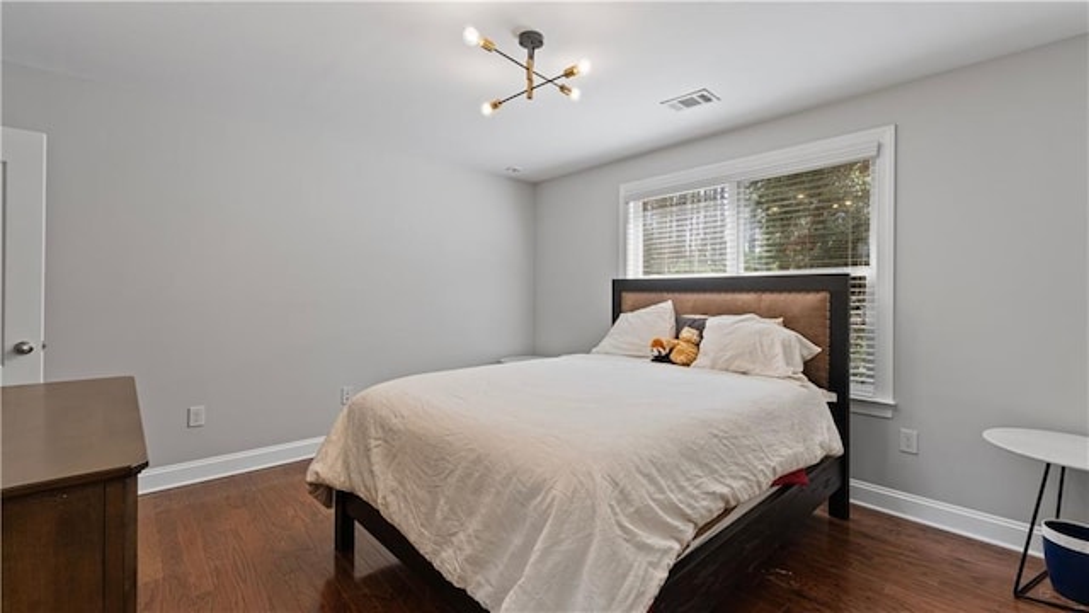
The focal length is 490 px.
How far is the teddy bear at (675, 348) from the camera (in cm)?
313.4
